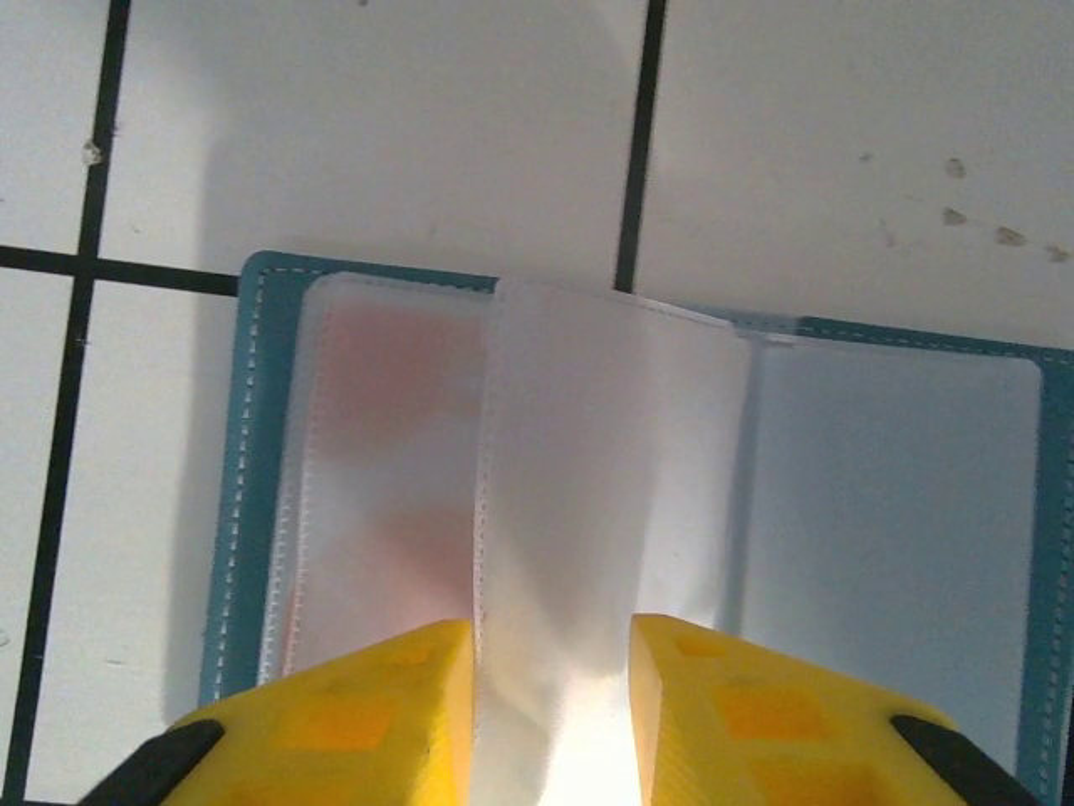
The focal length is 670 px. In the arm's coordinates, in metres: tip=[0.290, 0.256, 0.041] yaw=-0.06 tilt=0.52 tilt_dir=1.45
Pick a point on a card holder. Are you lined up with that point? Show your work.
Card holder: at (890, 504)
Where the gripper would land: (546, 620)
Error right in the image ≈ 0.068 m
Error up in the image ≈ 0.017 m
Image right, in the arm's axes = (cos(yaw), sin(yaw)) = (cos(-0.06), sin(-0.06)) = (0.998, -0.060)
Image up, in the arm's axes = (-sin(yaw), cos(yaw)) = (0.060, 0.998)
Move = error right * image right + error up * image up = 0.068 * (0.998, -0.060) + 0.017 * (0.060, 0.998) = (0.069, 0.013) m
Target = tip + move = (0.290, 0.256) + (0.069, 0.013) = (0.359, 0.269) m
Length of the move = sqrt(0.069^2 + 0.013^2) = 0.070 m
Lined up (within 0.02 m)? 0.070 >= 0.02, so no
